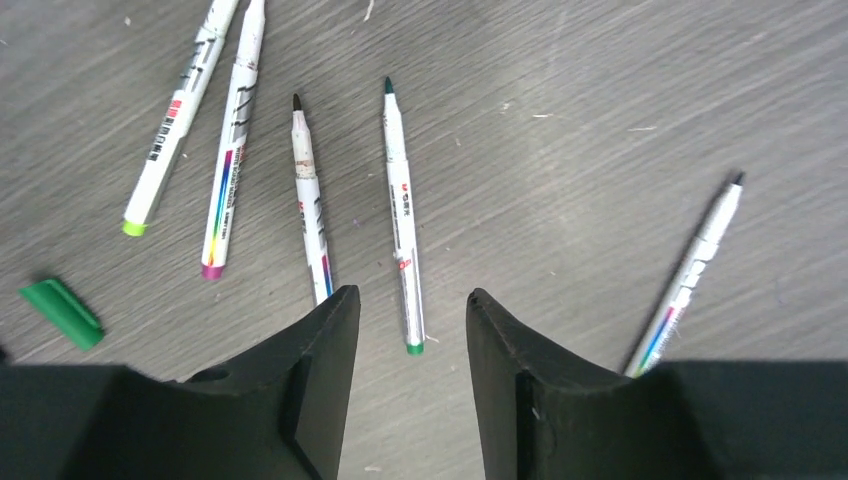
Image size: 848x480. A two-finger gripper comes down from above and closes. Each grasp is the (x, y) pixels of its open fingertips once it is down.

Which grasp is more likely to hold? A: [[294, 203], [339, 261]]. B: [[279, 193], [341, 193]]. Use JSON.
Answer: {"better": "B", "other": "too_narrow"}

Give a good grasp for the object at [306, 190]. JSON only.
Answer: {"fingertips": [[277, 196], [344, 191]]}

